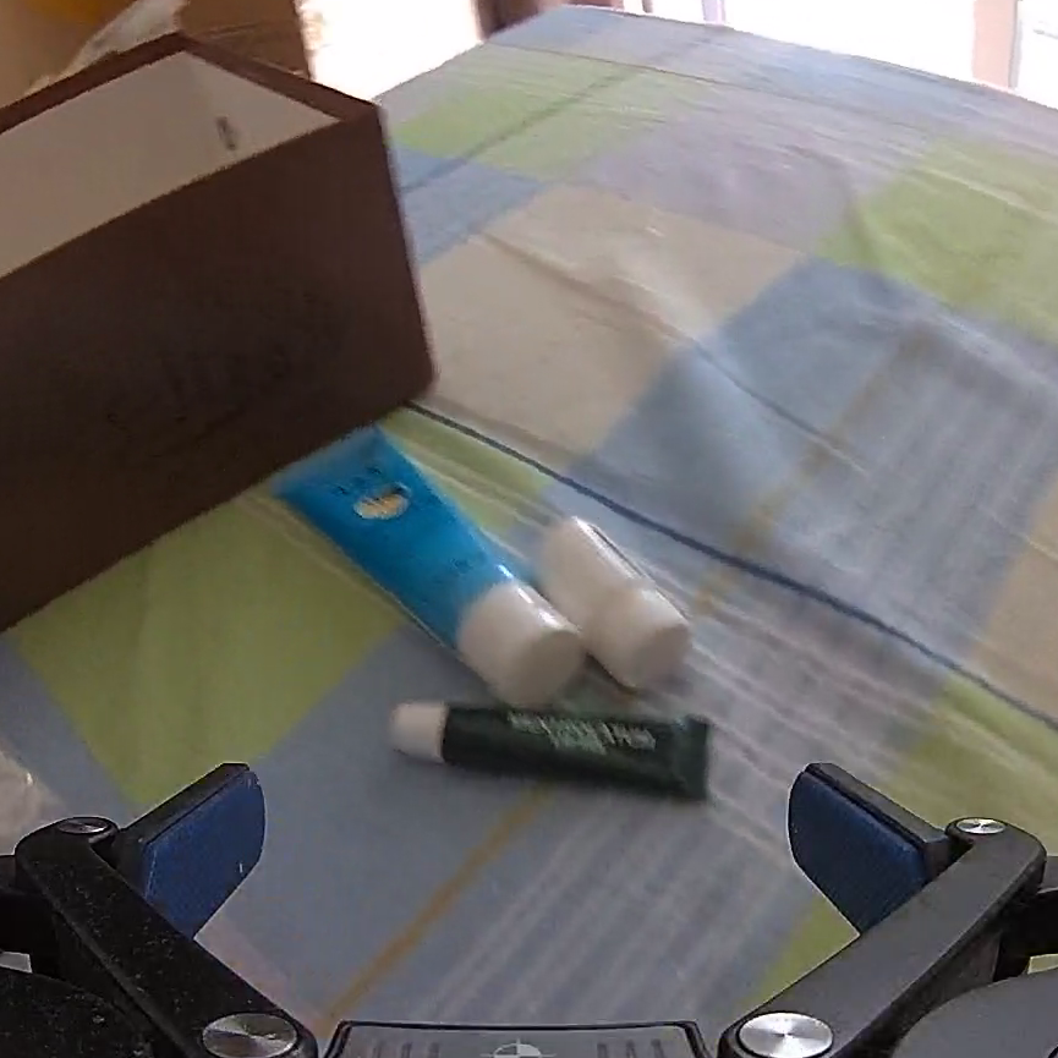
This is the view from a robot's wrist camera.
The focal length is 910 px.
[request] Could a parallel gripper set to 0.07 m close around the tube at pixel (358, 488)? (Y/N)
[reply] Y
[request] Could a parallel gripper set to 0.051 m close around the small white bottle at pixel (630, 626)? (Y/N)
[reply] Y
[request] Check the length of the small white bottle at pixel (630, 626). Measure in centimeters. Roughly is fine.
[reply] 5 cm
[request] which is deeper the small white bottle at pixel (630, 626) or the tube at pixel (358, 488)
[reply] the tube
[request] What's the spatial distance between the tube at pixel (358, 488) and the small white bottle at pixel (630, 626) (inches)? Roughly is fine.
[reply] 5 in
